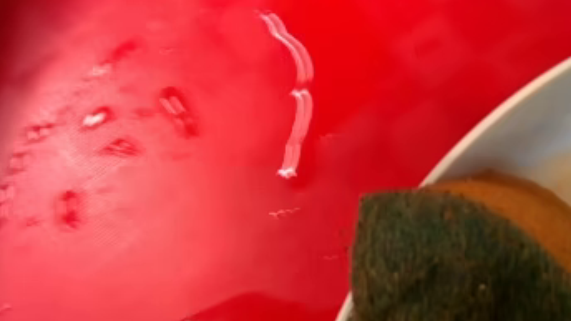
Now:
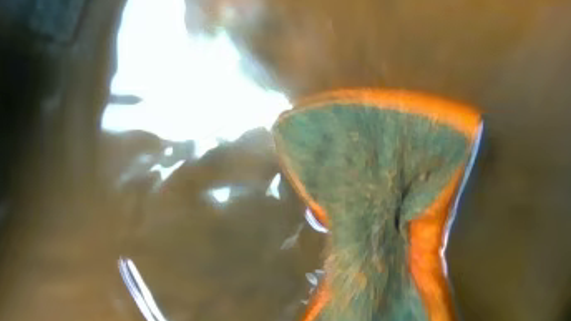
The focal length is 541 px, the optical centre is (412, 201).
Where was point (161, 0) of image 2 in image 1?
out of view
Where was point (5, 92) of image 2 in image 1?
out of view
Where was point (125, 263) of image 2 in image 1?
out of view
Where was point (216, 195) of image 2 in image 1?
out of view
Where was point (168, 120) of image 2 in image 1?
out of view
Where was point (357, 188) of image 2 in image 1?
moved
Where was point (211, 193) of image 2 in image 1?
out of view
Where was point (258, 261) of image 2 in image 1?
out of view
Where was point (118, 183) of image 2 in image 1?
out of view
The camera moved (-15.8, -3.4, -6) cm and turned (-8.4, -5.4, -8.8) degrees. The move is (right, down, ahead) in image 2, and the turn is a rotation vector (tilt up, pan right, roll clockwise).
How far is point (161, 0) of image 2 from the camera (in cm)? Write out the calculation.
Same point in image 1: out of view, so can't triangulate
Estimated depth ≈ 15.4 cm
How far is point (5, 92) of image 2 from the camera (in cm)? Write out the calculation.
Same point in image 1: out of view, so can't triangulate
Estimated depth ≈ 15.5 cm
